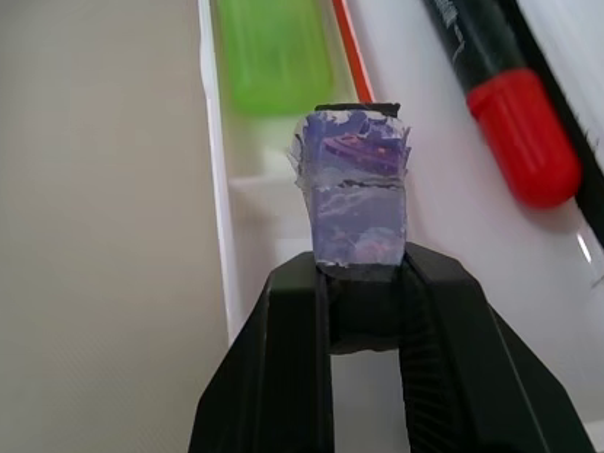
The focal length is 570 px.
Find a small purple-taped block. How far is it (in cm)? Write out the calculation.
Position in the image: (357, 187)
Edge pixels: (347, 275), (350, 105)
Apparent size = √((350 - 347)² + (275 - 105)²) = 170 px
Physical size ≈ 2.9 cm
Depth = focal length · physical size / apparent size = 570 · 2.9 / 170 = 9.7 cm
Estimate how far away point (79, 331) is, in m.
0.13
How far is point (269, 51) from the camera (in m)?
0.14
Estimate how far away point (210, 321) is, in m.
0.13
